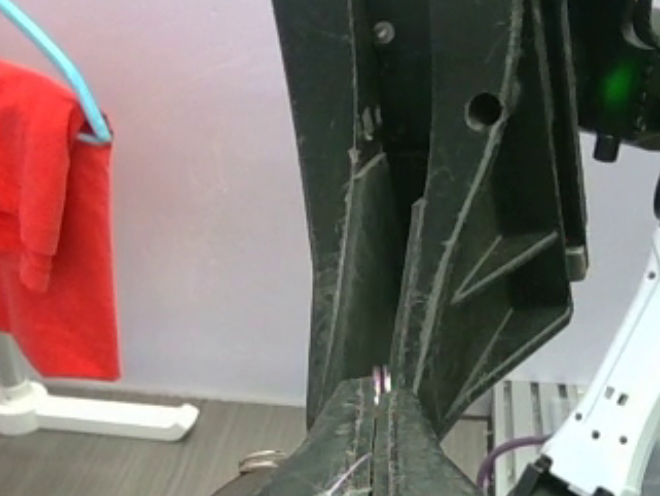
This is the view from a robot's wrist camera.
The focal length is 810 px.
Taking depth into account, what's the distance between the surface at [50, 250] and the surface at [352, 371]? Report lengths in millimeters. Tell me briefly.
The surface at [50, 250] and the surface at [352, 371] sit about 479 millimeters from each other.
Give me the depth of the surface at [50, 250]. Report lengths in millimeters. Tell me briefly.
The z-distance from the camera to the surface at [50, 250] is 608 millimeters.
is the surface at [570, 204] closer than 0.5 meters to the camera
yes
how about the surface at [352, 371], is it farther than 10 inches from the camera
no
